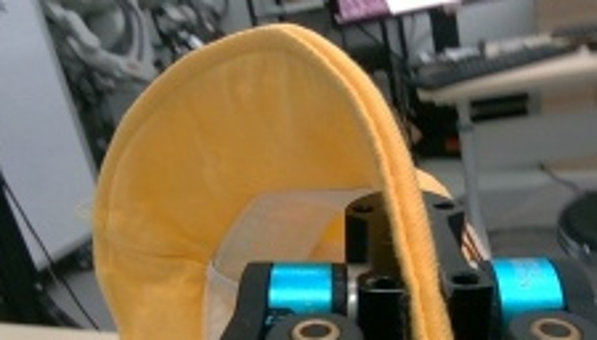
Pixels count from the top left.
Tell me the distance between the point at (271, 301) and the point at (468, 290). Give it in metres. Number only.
0.03
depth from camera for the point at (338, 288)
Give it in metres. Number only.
0.09
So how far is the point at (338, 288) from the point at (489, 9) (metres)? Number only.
2.89
